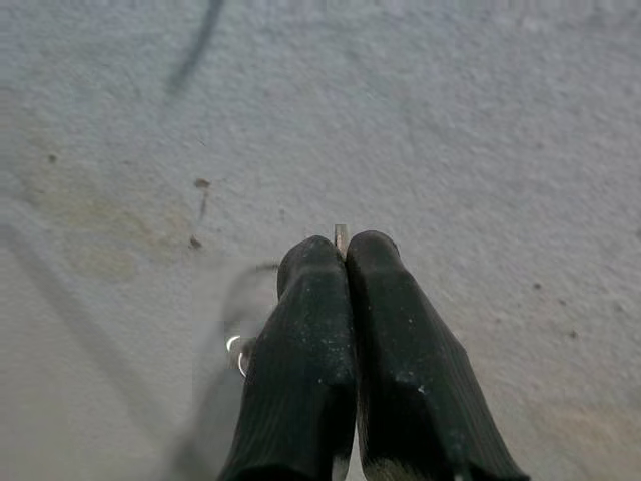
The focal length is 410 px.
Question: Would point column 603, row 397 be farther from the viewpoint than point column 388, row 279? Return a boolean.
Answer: true

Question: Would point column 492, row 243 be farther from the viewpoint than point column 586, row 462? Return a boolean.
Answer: false

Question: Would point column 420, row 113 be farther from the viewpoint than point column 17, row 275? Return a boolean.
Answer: false

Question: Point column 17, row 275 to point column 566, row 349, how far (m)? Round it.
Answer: ~0.24 metres

